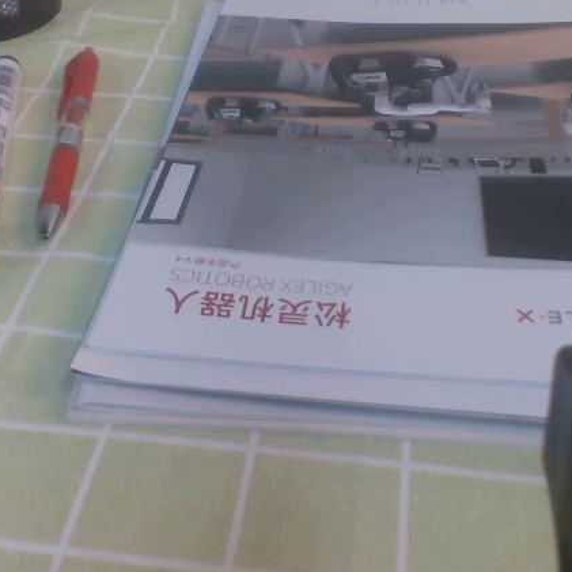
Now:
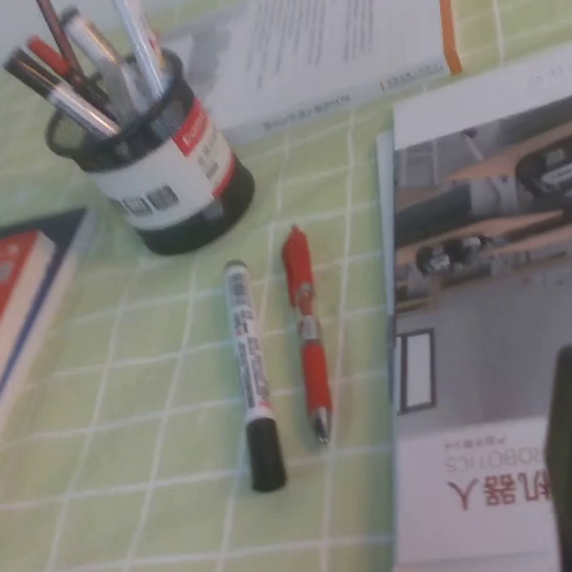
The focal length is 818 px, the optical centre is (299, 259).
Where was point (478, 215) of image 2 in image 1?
[282, 87]
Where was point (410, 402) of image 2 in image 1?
[154, 216]
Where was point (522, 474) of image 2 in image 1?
[244, 297]
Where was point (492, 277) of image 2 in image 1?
[276, 137]
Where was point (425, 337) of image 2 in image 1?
[191, 167]
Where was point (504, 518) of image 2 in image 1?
[213, 328]
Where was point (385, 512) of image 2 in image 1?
[87, 312]
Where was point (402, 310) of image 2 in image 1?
[176, 140]
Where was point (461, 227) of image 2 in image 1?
[261, 91]
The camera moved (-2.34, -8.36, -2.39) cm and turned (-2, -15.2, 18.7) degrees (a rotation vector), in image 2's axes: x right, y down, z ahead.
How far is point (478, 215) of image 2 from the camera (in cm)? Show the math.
Match in image 1: (282, 87)
Lens distortion: small
Corrected for the turn = (282, 87) rotated by (2, 15.2, -18.7) degrees = (438, 33)
Disparity in y = 33 - 215 = -182 px
Pixels from centre = 33 - 259 = -226 px
Depth = (focal length × move down - pixels from centre × move ahead) / disparity = (818 × (-8.36) - (-226) × (-2.39)) / (-182) = (-6838.48 - 540.14) / (-182) = -7378.62 / (-182) = 40.5 cm
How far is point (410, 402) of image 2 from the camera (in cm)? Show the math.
Match in image 1: (154, 216)
Lens distortion: small
Corrected for the turn = (154, 216) rotated by (2, 15.2, -18.7) degrees = (358, 202)
Disparity in y = 202 - 402 = -200 px
Pixels from centre = 202 - 259 = -57 px
Depth = (focal length × move down - pixels from centre × move ahead) / disparity = (818 × (-8.36) - (-57) × (-2.39)) / (-200) = (-6838.48 - 136.23) / (-200) = -6974.71 / (-200) = 34.9 cm
